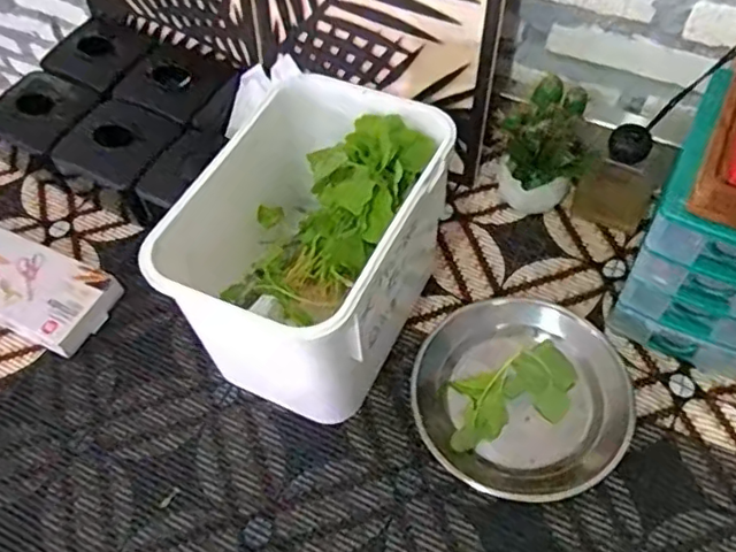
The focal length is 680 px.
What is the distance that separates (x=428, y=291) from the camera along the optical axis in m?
0.765

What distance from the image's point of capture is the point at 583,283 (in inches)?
29.72

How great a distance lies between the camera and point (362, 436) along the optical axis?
2.208 feet

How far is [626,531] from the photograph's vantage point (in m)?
0.610

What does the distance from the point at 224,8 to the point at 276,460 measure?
54.2cm

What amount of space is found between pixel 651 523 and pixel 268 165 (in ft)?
1.618

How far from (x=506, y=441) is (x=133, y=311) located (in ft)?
1.427

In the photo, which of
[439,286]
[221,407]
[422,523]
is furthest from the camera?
[439,286]

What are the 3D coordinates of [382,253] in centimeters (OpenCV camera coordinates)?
(1.2, -1.8, 55.6)

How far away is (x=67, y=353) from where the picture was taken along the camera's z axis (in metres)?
0.737

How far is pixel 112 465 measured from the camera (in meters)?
0.670

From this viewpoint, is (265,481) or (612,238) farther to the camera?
(612,238)

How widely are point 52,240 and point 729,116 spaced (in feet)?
2.464

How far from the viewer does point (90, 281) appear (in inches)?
30.03

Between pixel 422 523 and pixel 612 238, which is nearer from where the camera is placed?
pixel 422 523

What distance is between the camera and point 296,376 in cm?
60.0

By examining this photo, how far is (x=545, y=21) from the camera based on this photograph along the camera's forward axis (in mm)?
740

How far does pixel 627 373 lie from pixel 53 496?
57.1 centimetres

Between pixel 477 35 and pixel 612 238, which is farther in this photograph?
pixel 612 238

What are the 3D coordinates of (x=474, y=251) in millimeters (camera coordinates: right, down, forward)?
(124, -29, 791)

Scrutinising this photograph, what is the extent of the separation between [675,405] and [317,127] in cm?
44.9

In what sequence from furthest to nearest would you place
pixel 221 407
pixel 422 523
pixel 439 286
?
1. pixel 439 286
2. pixel 221 407
3. pixel 422 523

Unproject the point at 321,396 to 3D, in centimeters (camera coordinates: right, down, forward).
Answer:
(-4.4, 11.4, 64.4)
